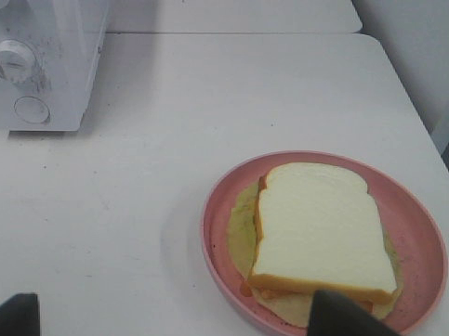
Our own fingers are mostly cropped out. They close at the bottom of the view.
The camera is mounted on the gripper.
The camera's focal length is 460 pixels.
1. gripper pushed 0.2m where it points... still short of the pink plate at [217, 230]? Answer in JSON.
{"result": true}
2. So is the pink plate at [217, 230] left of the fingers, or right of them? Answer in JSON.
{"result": "right"}
